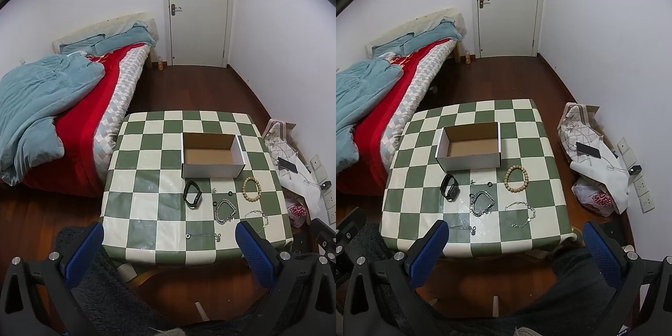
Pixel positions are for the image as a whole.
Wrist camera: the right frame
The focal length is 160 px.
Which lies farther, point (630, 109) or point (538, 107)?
point (538, 107)

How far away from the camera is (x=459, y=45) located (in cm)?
174.2

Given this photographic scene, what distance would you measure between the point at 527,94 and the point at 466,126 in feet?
3.778

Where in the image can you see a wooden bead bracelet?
(516, 177)

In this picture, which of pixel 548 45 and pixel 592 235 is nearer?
pixel 592 235

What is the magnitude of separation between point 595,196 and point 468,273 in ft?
2.483

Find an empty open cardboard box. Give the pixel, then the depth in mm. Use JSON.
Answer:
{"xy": [470, 150], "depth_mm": 502}

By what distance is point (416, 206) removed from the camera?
1.332 ft

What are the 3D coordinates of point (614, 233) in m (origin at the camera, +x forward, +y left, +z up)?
(0.707, -0.643, -0.382)

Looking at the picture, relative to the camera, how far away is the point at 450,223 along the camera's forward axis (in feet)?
1.257

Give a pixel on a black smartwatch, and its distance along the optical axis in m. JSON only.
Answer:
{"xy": [450, 188], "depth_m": 0.436}

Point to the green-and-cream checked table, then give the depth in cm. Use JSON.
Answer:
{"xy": [543, 145], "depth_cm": 50.9}

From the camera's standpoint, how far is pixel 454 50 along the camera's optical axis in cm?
175.0

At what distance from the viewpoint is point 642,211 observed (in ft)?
1.888

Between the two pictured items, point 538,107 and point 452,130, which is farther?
point 538,107

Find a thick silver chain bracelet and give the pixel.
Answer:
(482, 204)

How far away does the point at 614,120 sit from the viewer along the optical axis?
0.787 meters

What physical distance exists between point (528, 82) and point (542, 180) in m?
1.478

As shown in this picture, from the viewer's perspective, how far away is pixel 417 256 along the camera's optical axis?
64 mm

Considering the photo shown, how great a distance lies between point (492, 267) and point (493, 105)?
29.62 inches

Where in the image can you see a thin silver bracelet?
[521,215]

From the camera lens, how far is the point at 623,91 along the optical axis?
648 mm

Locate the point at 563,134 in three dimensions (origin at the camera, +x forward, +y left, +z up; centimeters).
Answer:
(87.4, -34.2, 20.2)
